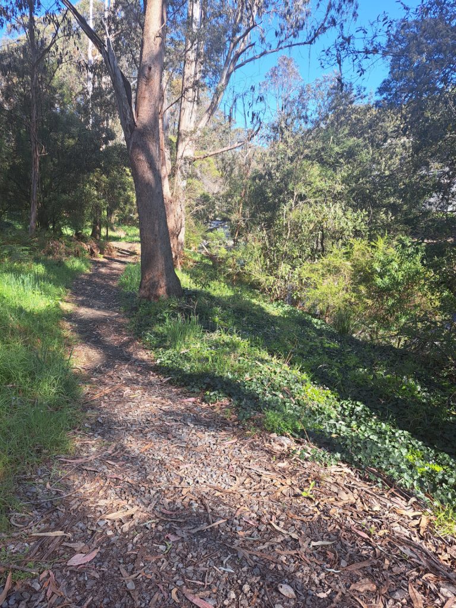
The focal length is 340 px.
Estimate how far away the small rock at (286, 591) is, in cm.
175.6
